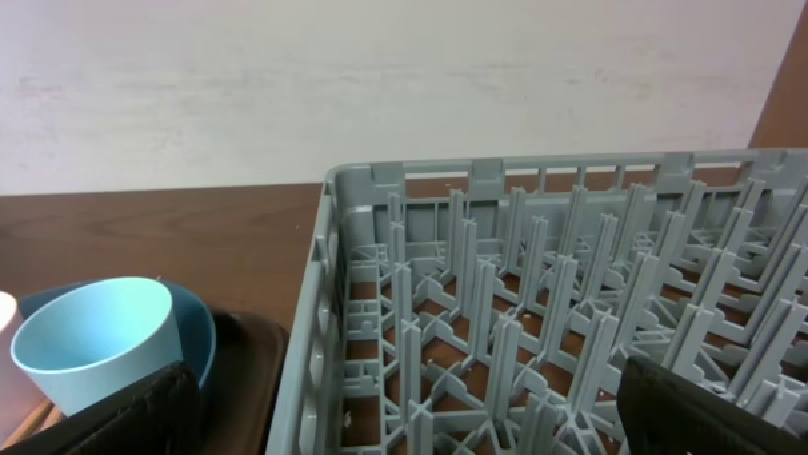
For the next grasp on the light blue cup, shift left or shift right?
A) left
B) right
A) left
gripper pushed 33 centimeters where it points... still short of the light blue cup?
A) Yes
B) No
B) No
